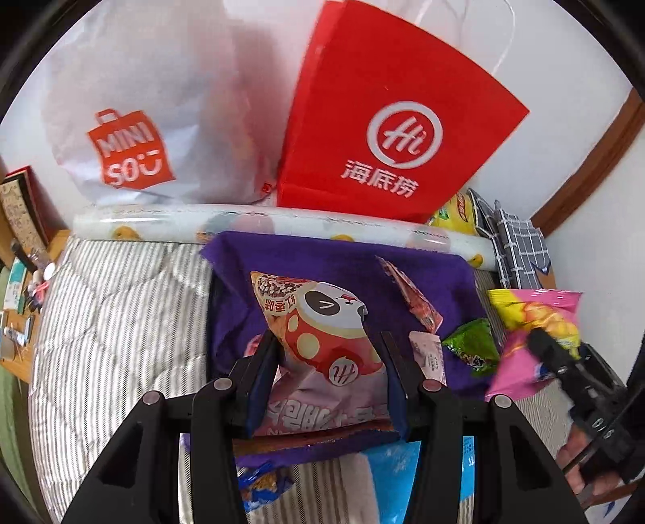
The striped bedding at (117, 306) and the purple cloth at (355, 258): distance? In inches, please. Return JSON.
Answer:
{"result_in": 10.7}
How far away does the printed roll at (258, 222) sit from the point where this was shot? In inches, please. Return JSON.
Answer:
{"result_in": 9.5}
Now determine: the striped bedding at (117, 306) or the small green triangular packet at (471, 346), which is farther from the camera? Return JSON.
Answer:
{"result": "small green triangular packet"}
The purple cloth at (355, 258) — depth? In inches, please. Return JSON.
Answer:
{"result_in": 11.3}
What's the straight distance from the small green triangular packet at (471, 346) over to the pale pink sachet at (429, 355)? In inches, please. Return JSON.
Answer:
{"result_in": 2.3}
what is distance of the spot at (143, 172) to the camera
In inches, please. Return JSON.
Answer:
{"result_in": 7.0}
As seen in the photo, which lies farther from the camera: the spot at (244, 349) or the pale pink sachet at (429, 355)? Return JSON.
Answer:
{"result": "pale pink sachet at (429, 355)"}
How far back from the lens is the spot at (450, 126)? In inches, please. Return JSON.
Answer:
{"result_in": 8.2}
